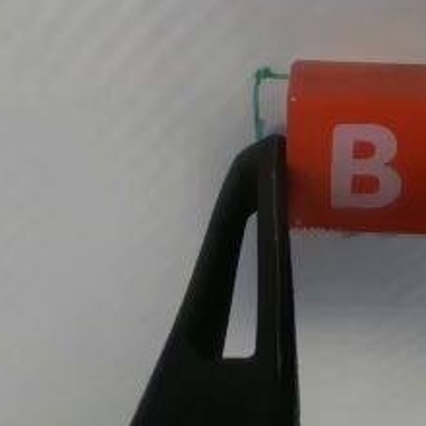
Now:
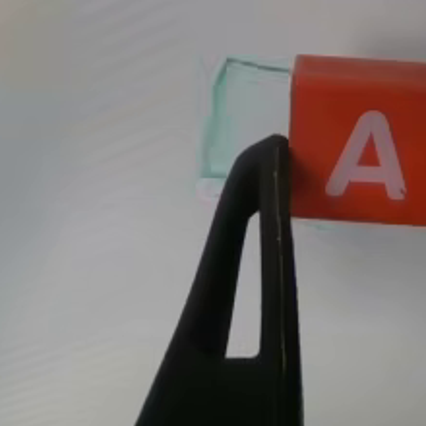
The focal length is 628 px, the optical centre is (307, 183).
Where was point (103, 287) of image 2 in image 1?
out of view
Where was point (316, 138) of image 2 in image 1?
moved
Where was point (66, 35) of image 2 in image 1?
out of view
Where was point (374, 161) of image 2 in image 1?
moved
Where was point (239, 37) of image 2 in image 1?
out of view
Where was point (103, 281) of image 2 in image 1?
out of view
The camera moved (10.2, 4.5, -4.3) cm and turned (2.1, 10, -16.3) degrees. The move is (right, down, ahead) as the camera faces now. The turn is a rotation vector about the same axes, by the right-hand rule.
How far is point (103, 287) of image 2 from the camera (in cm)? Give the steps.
Match in image 1: out of view, so can't triangulate
Depth ≈ 21.8 cm
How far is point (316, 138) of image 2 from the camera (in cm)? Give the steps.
Match in image 1: it moved, so can't triangulate
Depth ≈ 12.1 cm
